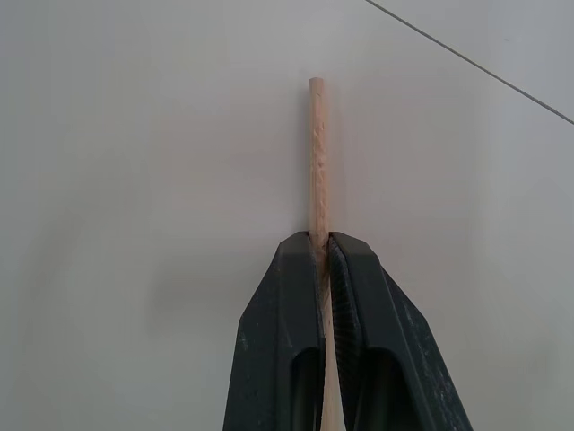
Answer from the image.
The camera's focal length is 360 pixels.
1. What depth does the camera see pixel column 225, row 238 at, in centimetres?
10.2 centimetres
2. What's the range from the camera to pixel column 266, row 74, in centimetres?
10.7 centimetres
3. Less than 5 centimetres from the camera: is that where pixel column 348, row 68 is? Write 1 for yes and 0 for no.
0
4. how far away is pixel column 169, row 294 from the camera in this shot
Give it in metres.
0.100 metres
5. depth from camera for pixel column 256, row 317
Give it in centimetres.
6.5 centimetres
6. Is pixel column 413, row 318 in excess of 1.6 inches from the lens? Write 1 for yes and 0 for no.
1
